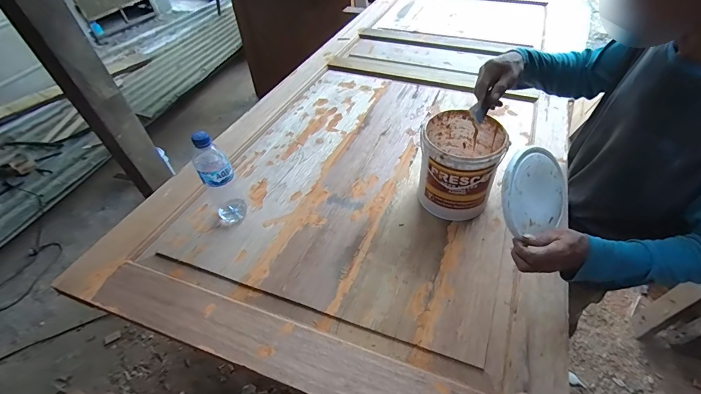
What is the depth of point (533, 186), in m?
0.603
